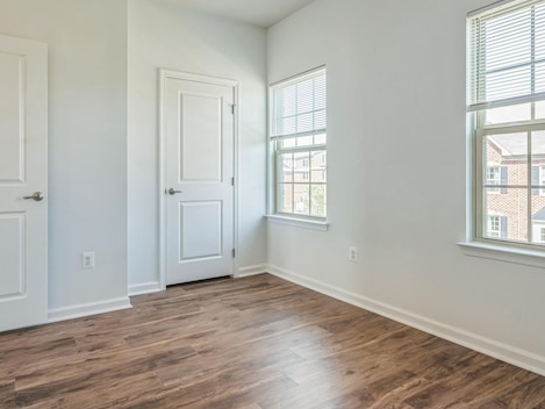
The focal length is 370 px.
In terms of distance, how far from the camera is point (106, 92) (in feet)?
9.40

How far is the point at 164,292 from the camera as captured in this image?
3.46 metres

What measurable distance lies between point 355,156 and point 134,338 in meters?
2.26

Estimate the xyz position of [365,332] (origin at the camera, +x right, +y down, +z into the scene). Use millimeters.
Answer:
(639, 898, 2703)

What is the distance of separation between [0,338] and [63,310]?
0.45 meters

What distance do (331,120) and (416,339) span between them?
6.30 feet

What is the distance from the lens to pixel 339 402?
1.87m

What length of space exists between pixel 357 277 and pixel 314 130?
1.45 meters

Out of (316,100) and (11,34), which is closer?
(11,34)

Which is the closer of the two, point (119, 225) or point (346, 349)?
point (346, 349)

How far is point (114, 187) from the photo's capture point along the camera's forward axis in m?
2.94

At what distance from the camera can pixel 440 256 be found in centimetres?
271

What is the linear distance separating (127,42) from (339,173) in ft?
7.13

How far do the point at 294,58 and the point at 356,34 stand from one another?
0.80 m

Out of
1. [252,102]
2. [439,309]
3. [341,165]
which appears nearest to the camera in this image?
[439,309]

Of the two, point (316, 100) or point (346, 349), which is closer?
point (346, 349)

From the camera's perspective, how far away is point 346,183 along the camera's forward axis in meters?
3.35

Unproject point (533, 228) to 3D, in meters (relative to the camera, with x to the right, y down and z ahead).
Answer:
(1.52, 0.14, 2.36)

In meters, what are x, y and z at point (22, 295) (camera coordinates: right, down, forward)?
(-1.79, 0.65, 2.49)

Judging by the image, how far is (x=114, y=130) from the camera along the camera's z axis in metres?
2.92

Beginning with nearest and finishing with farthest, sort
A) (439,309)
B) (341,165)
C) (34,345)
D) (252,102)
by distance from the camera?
1. (34,345)
2. (439,309)
3. (341,165)
4. (252,102)

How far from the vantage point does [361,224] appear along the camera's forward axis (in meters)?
3.23

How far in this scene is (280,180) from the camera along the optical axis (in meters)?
4.22
